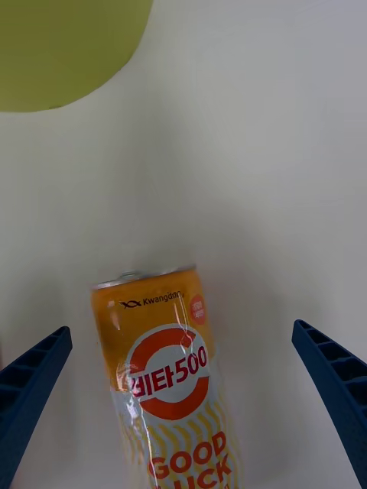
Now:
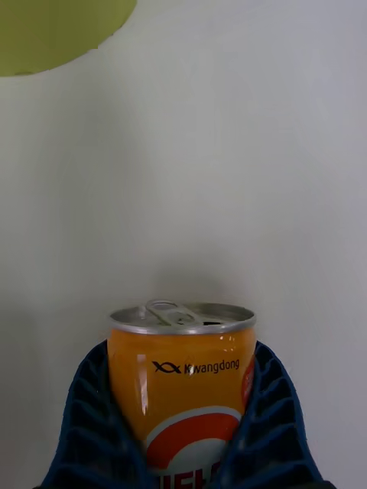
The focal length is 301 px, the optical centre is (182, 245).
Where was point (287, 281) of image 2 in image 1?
[263, 268]
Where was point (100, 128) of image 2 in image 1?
[108, 145]
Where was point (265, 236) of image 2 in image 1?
[244, 229]
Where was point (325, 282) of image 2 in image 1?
[299, 269]
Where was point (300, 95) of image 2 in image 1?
[278, 104]
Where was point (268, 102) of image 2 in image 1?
[249, 113]
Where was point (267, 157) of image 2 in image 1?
[247, 161]
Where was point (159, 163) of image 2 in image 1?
[154, 170]
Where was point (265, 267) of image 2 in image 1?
[243, 255]
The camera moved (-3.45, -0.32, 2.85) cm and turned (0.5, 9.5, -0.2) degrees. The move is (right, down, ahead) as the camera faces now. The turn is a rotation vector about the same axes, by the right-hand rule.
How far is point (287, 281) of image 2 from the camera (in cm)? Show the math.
Match in image 1: (263, 268)
Lens distortion: small
With the camera's turn undone = (263, 268) rotated by (-0.5, -9.5, 0.2) degrees = (211, 270)
Disparity in x = 211 - 287 = -76 px
Pixels from centre = 211 - 182 = 29 px
Depth = (focal length * move right - pixels from centre * move ahead) / disparity = (301 * (-3.45) - 29 * 2.85) / (-76) = (-1038.45 - 82.65) / (-76) = -1121.1 / (-76) = 14.8 cm
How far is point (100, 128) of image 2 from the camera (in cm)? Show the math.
Match in image 1: (108, 145)
Lens distortion: small
With the camera's turn undone = (108, 145) rotated by (-0.5, -9.5, 0.2) degrees = (53, 142)
Disparity in x = 53 - 100 = -47 px
Pixels from centre = 53 - 182 = -129 px
Depth = (focal length * move right - pixels from centre * move ahead) / disparity = (301 * (-3.45) - (-129) * 2.85) / (-47) = (-1038.45 - (-367.65)) / (-47) = -670.8 / (-47) = 14.3 cm
